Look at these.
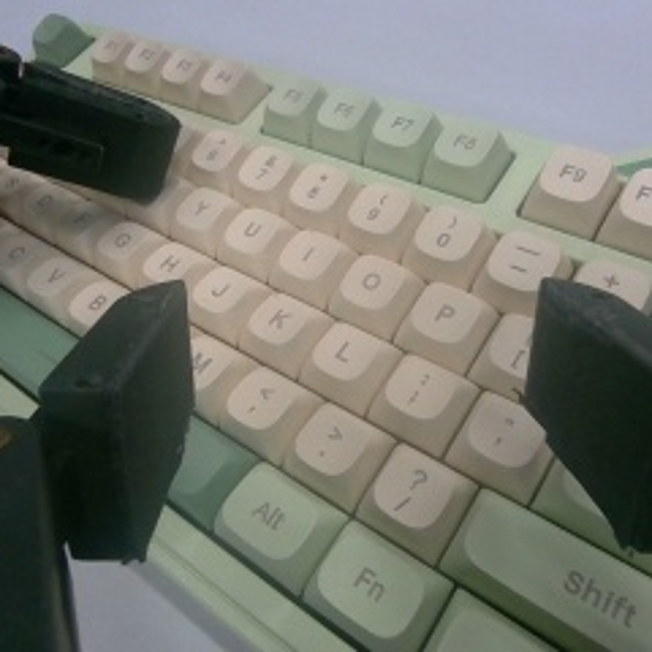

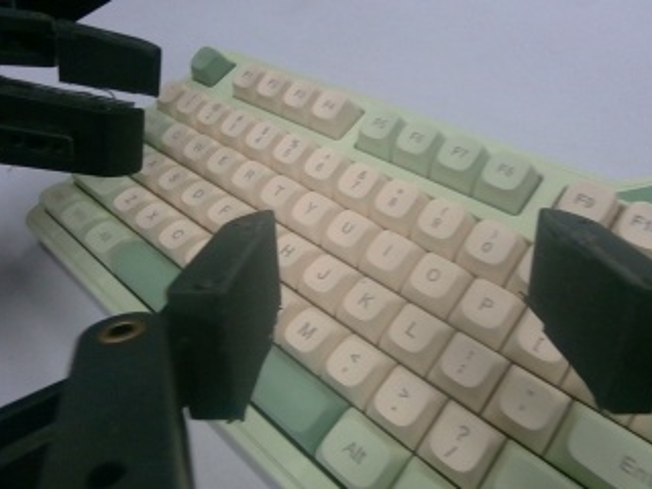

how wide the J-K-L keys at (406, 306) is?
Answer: about 1.7 centimeters
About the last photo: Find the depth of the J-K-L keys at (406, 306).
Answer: about 14.2 centimeters
